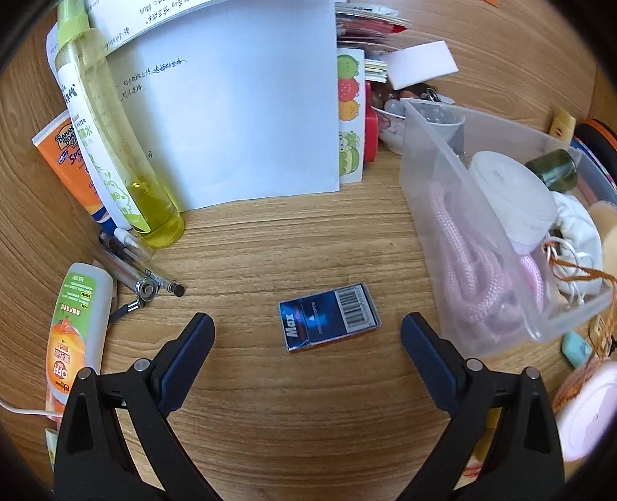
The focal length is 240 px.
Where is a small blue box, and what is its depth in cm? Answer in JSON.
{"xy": [330, 317], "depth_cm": 11.5}
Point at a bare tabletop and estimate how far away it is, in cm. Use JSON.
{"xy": [309, 247], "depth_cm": 15.2}
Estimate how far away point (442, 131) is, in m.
0.151
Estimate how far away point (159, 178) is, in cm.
15.7
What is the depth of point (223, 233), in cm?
16.5
